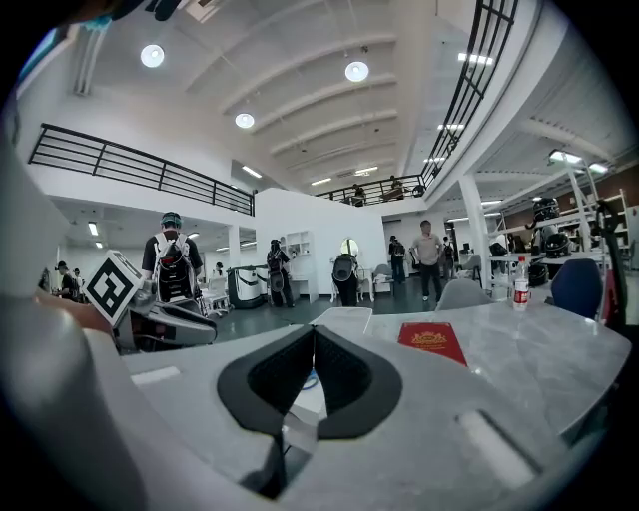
1. For this image, determine the depth of pixel (204, 197). [metres] Round it. Tell me briefly.
The camera is separated from pixel (204, 197) by 3.5 m.
2. does pixel (402, 144) exceed 2 m in distance from the camera
Yep
3. From where this photo was taken, how far away is pixel (226, 288)? [metres] Round it. Tell me briefly.
The distance from the camera to pixel (226, 288) is 3.5 m.
